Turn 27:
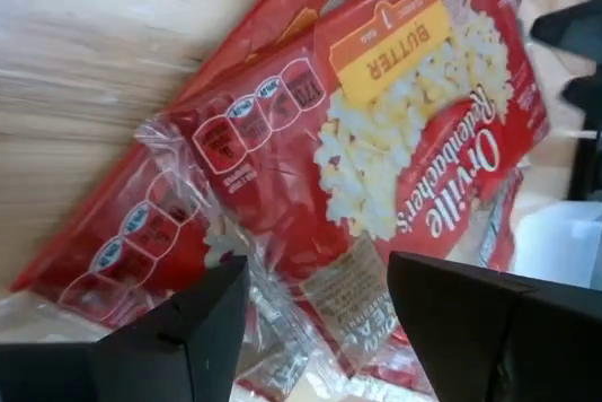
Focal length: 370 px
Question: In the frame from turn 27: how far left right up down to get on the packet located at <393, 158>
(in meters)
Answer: 0.029 right / 0.027 up

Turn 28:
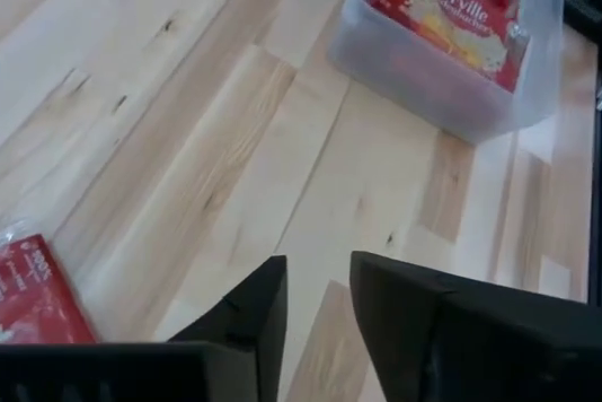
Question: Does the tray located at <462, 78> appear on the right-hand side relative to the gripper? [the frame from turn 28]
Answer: Yes

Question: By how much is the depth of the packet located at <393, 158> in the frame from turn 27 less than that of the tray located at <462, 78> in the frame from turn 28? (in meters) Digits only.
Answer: 0.149

